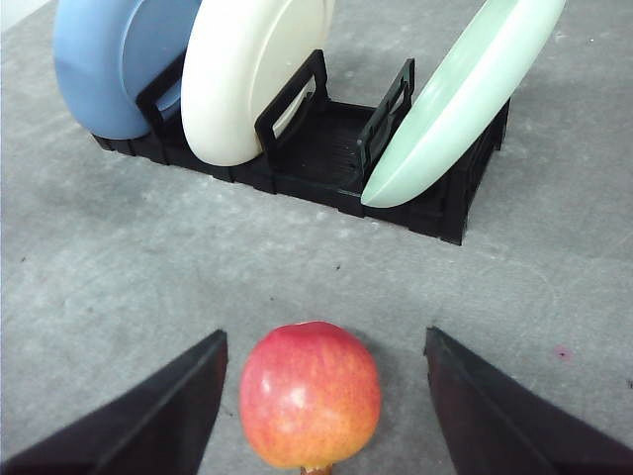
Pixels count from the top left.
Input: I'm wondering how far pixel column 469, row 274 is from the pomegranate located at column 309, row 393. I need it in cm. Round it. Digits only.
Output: 16
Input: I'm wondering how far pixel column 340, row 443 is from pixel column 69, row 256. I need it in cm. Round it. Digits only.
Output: 31
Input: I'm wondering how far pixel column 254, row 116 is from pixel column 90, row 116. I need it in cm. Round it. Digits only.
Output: 15
